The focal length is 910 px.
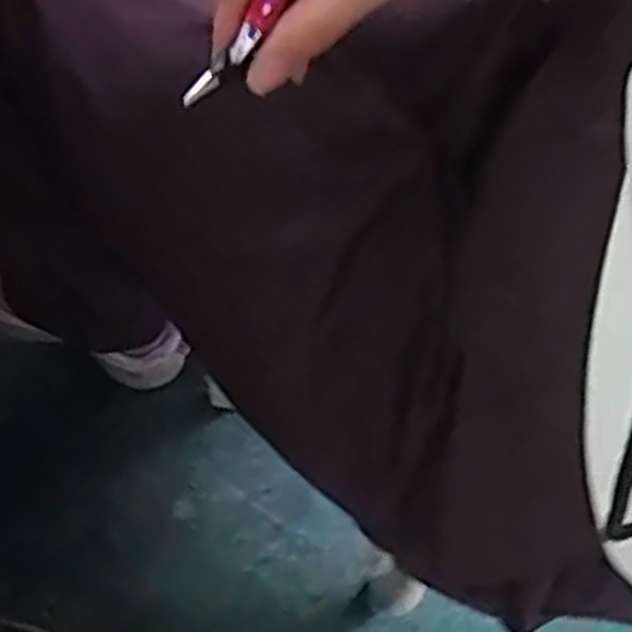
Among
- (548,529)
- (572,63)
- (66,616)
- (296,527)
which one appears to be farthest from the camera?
(296,527)

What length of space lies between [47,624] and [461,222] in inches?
26.08

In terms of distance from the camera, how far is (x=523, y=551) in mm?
389

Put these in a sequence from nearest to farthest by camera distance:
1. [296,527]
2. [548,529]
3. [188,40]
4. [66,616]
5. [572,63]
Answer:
1. [548,529]
2. [572,63]
3. [188,40]
4. [66,616]
5. [296,527]

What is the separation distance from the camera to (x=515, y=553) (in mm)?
391

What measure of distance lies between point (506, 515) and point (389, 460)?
0.180 ft

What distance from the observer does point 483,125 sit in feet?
1.503

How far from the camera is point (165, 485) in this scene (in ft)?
3.127

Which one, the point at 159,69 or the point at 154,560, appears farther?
the point at 154,560

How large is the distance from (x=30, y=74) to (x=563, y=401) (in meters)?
0.300

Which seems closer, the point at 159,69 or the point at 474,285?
the point at 474,285

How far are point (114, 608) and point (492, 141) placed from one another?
0.655 m

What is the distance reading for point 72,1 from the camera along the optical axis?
0.442m

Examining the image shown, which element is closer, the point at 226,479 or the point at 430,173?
the point at 430,173

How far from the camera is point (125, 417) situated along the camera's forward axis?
96.5cm

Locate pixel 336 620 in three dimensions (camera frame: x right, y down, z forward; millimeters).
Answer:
(20, 315, 935)

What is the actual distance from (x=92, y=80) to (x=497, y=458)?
274 mm

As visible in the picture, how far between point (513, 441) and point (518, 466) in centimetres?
1.1

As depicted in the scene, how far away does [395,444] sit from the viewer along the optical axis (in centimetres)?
41.0

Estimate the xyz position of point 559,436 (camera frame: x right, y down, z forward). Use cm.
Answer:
(9.7, 4.9, 38.2)

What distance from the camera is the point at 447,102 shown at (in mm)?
482

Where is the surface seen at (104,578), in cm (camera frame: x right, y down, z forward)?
(-21.7, 27.0, 90.5)

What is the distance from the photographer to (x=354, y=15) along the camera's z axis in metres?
0.353
